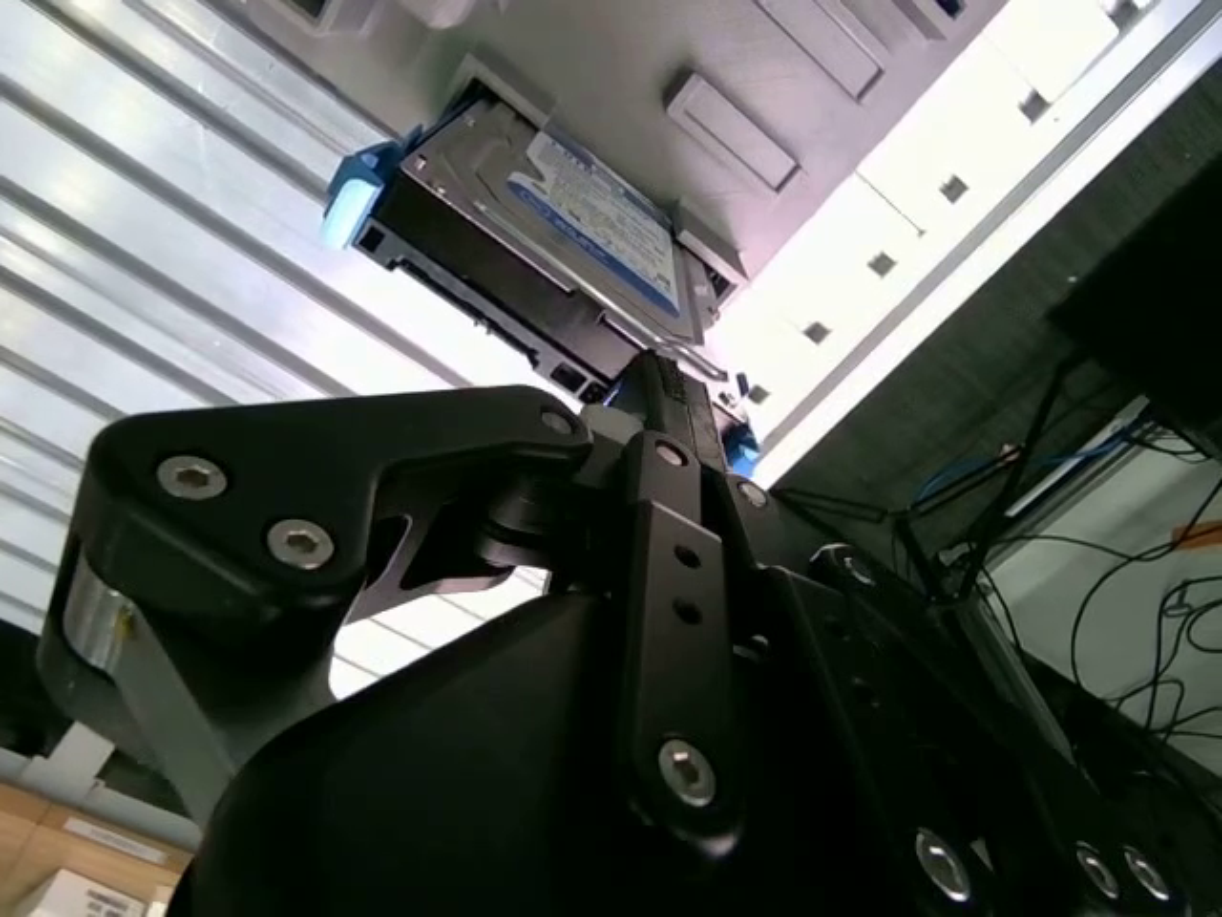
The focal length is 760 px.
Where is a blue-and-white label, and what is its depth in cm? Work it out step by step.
Pixel: (583, 199)
Edges: (527, 156), (674, 272)
Span in the image = sqrt((674 - 527)**2 + (272 - 156)**2) = 187 px
True span ~ 5.7 cm
Distance from the camera = focal length * true span / span in the image = 760 * 5.7 / 187 = 23.2 cm
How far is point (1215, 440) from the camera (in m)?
0.910
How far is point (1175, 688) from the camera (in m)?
1.445
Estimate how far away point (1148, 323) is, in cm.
108.5
